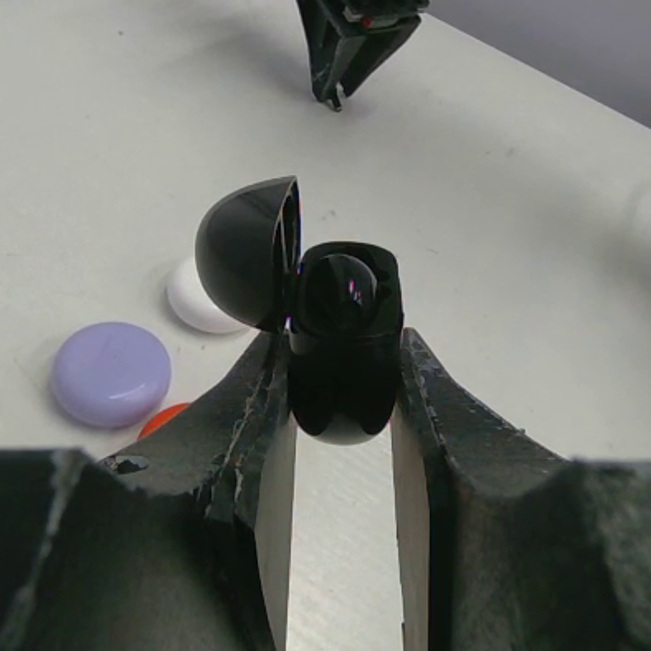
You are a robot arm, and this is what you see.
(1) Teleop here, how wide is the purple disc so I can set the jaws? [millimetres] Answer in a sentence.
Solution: That'd be about 47 millimeters.
